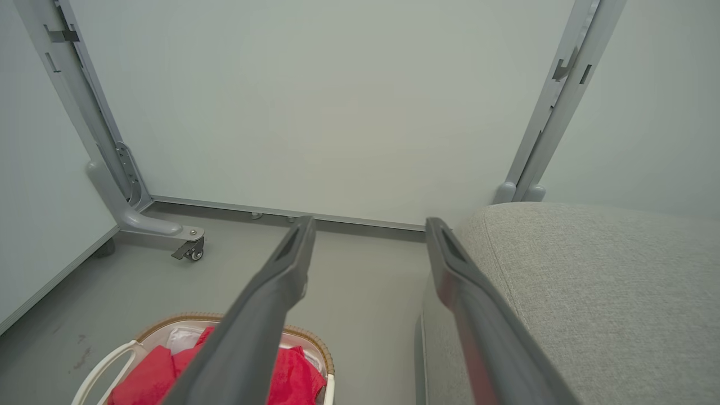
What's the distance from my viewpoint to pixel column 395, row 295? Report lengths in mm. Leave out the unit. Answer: 644
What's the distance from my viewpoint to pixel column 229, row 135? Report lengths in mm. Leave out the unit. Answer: 651
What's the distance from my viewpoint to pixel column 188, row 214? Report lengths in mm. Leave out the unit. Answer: 846
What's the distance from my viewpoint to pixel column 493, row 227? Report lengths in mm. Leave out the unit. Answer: 356
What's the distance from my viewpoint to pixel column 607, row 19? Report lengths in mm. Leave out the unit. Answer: 449
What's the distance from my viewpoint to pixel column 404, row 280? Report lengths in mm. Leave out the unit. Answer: 682
